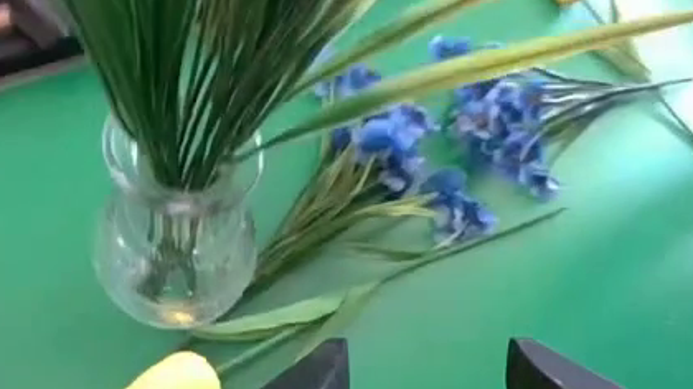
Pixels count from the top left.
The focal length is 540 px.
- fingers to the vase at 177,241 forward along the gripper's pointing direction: 10.5 centimeters.
